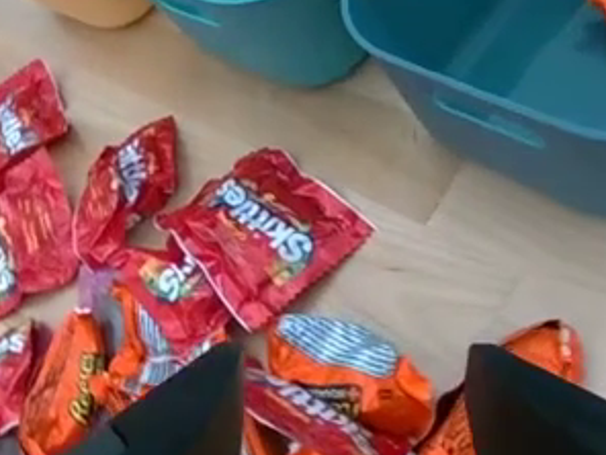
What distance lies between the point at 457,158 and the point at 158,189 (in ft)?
0.492

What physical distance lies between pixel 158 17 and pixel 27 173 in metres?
0.130

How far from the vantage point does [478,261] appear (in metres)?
0.269

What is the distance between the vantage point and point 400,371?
234mm

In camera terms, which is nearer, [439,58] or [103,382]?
[103,382]

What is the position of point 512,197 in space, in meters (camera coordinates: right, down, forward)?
(0.087, -0.012, 0.276)

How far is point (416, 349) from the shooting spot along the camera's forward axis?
26.2 cm

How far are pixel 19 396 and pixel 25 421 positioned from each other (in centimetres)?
2.4

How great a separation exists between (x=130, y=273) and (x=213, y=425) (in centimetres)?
23.6

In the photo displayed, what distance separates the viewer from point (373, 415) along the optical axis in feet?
0.770

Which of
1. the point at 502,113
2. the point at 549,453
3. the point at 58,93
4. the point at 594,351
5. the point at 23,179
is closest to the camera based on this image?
the point at 549,453

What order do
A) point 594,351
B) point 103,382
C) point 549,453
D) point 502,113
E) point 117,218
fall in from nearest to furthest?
point 549,453, point 502,113, point 594,351, point 103,382, point 117,218

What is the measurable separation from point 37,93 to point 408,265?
274 mm

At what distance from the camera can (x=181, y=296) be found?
290 millimetres

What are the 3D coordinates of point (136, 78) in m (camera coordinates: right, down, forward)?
(-0.102, -0.090, 0.406)

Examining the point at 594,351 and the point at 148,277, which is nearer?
the point at 594,351

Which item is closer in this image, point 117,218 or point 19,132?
point 117,218

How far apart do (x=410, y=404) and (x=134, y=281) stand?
5.52 inches

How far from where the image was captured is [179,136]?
0.368 m

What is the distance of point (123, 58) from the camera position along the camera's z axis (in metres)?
0.421

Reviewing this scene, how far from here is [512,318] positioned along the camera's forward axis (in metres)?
0.253

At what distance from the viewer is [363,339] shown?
0.257 m

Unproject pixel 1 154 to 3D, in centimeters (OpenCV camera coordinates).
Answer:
(-18.4, -4.4, 40.1)
